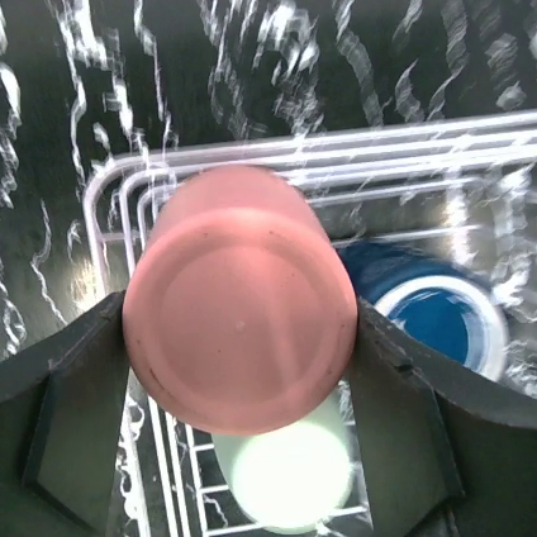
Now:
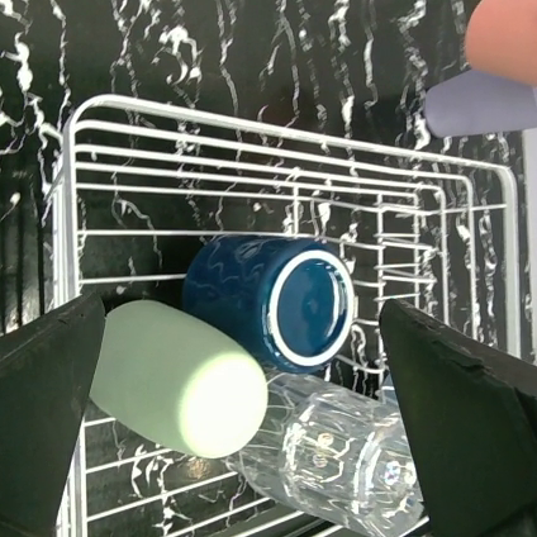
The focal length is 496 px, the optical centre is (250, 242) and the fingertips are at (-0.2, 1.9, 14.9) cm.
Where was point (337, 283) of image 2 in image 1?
[465, 312]
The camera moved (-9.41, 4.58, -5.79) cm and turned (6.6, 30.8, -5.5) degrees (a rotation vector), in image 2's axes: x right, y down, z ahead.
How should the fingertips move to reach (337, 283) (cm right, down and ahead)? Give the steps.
Same point in image 1: (465, 312)
Lens distortion: small
Without the rotation = (465, 312) rotated by (-6.6, -30.8, 5.5) degrees = (178, 372)
Parallax in x = 178 - 337 = -159 px
Pixels from centre = 178 - 250 = -72 px
Depth = (focal length × move right - pixels from centre × move ahead) / parallax = (496 × (-9.41) - (-72) × (-5.79)) / (-159) = (-4667.36 - 416.88) / (-159) = -5084.24 / (-159) = 32.0 cm
Right of the camera = (x - centre x) × depth / focal length = (337 - 250) × 32.0 / 496 = 5.6 cm
Down from the camera = (y - centre y) × depth / focal length = (283 - 242) × 32.0 / 496 = 2.6 cm
From the fingertips = (right, down, depth) - fingertips = (5.6, 2.6, 32.0) - (-0.2, 1.9, 14.9) = (5.8, 0.7, 17.1) cm
If I closed now, would that point be between the fingertips? no
